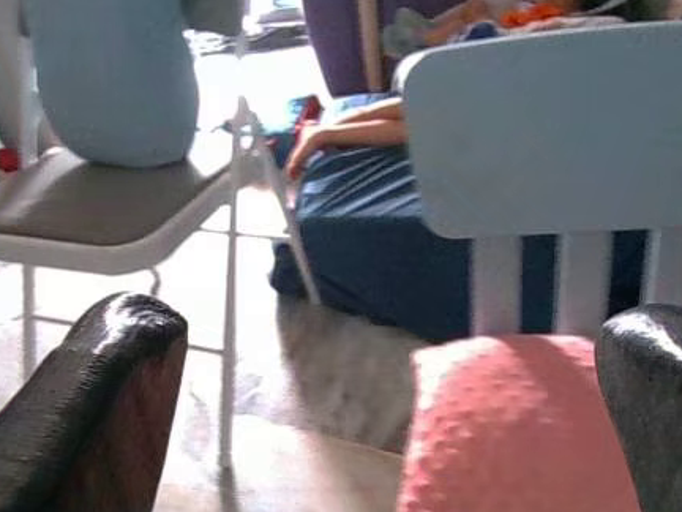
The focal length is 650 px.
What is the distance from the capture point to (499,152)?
1.990 feet

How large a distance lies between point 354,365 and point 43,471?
1080mm

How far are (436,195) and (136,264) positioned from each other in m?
0.405

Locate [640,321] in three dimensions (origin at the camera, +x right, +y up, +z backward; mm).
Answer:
(44, -10, -95)

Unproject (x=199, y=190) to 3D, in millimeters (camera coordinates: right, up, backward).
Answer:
(-197, 90, -918)

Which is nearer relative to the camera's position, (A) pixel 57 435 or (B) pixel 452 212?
(A) pixel 57 435

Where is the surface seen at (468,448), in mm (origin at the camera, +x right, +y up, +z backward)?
(109, -165, -546)

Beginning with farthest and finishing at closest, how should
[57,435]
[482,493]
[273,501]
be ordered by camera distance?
[273,501] → [482,493] → [57,435]

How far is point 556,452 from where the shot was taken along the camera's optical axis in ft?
1.740

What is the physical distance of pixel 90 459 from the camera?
0.065 m

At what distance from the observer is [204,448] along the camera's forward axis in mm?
1015

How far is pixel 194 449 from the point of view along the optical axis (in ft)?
3.324

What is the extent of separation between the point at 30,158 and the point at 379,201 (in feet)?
1.918

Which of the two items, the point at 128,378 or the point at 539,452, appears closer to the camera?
the point at 128,378

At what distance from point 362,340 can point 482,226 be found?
1.893ft

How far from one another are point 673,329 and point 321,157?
123.8cm

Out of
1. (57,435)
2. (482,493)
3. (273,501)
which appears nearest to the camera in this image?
(57,435)

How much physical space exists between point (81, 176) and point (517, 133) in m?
0.674

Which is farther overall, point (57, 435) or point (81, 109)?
point (81, 109)

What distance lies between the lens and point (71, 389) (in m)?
0.069

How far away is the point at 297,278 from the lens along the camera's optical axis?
1.248 m

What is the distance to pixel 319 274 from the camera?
1.206m

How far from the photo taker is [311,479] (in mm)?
945
